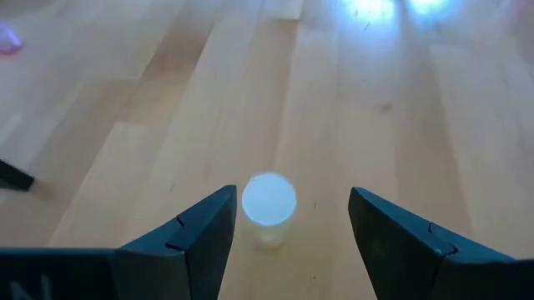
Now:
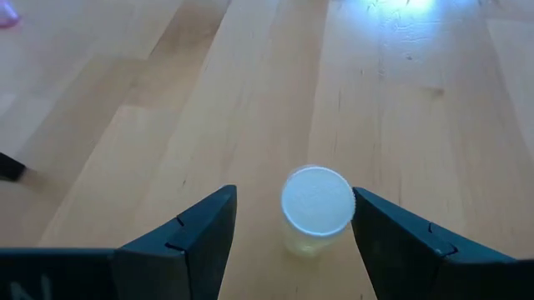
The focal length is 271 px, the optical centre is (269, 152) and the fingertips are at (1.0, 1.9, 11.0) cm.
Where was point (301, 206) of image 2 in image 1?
[256, 205]
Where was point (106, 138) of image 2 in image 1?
[103, 152]
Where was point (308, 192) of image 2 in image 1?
[259, 195]
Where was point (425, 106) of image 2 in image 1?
[374, 120]
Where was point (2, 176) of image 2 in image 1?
[16, 187]
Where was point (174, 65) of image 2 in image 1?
[162, 86]
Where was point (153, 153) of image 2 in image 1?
[144, 165]
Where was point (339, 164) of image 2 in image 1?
[299, 172]
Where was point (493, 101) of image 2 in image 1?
[431, 115]
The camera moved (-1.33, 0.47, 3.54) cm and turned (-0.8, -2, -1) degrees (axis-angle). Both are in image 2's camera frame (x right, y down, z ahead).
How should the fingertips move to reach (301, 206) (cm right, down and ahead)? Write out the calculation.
In image 1: (256, 205)
Lens distortion: small
With the camera's turn undone = (256, 205) rotated by (0.8, 2, 1) degrees = (265, 201)
Shift in x = 265 - 301 = -36 px
Pixels from centre = 265 - 269 = -4 px
Depth = (focal length * move right - pixels from centre * move ahead) / shift = (271 * (-1.33) - (-4) * 3.54) / (-36) = (-360.43 - (-14.16)) / (-36) = -346.27 / (-36) = 9.6 cm
Right of the camera = (x - centre x) * depth / focal length = (301 - 269) * 9.6 / 271 = 1.1 cm
Down from the camera = (y - centre y) * depth / focal length = (206 - 152) * 9.6 / 271 = 1.9 cm
Offset = (right, down, depth) - fingertips = (1.1, 1.9, 9.6) - (1.0, 1.9, 11.0) = (0.1, 0.0, -1.4) cm
Would closing now pinch that exact spot? yes
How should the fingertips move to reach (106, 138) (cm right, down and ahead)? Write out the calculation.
In image 1: (103, 152)
Lens distortion: small
With the camera's turn undone = (103, 152) rotated by (0.8, 2, 1) degrees = (116, 145)
Shift in x = 116 - 106 = 10 px
Pixels from centre = 116 - 269 = -153 px
Depth = (focal length * move right - pixels from centre * move ahead) / shift = (271 * (-1.33) - (-153) * 3.54) / 10 = (-360.43 - (-541.62)) / 10 = 181.19 / 10 = 18.1 cm
Right of the camera ~ -11.0 cm
Down from the camera ~ -0.9 cm
Offset = (right, down, depth) - fingertips = (-11.0, -0.9, 18.1) - (1.0, 1.9, 11.0) = (-12.0, -2.8, 7.1) cm
Would closing now pinch that exact spot? no
